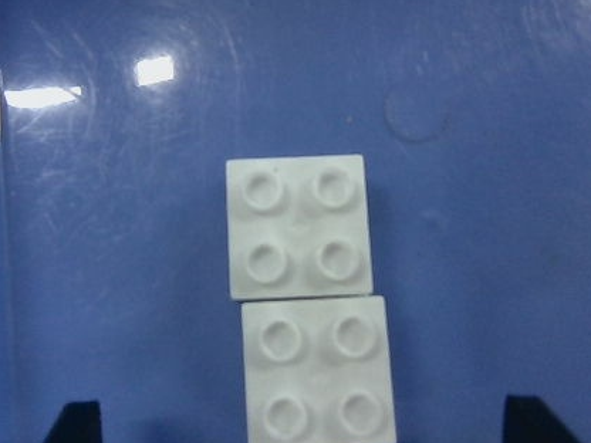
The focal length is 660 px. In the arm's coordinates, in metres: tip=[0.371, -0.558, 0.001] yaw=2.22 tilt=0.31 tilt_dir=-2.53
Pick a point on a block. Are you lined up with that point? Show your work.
Block: pixel (318, 382)
Going straight down, the gripper lands at: (300, 418)
Gap right in the picture ≈ 0.003 m
Gap up in the picture ≈ 0.010 m
Picture right, in the arm's axes = (cos(yaw), sin(yaw)) = (cos(2.22), sin(2.22)) = (-0.605, 0.797)
Picture up, in the arm's axes = (-sin(yaw), cos(yaw)) = (-0.797, -0.605)
Move = gap right × picture right + gap up × picture up = 0.003 × (-0.605, 0.797) + 0.010 × (-0.797, -0.605) = (-0.010, -0.004) m
Goal = tip + move = (0.371, -0.558) + (-0.010, -0.004) = (0.361, -0.562) m
Distance to move = √((-0.010)² + (-0.004)²) = 0.011 m
Lined up (within 0.02 m)? 0.011 < 0.02, so yes
